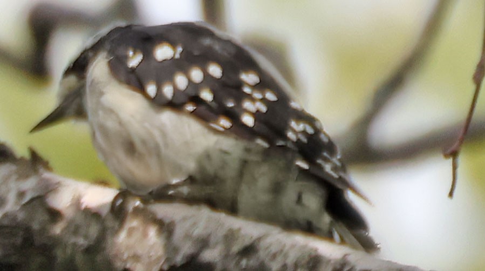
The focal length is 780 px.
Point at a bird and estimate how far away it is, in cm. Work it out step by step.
Location: (210, 127)
Endpoints: (77, 57), (377, 246)
Size in pixels = sqrt((377 - 77)^2 + (246 - 57)^2) = 355 px
True size: about 13.5 cm
Distance from the camera = focal length * true size / size in pixels = 780 * 13.5 / 355 = 29.7 cm
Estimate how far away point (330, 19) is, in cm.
36.8
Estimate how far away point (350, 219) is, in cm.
30.1
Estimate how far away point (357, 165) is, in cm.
35.5
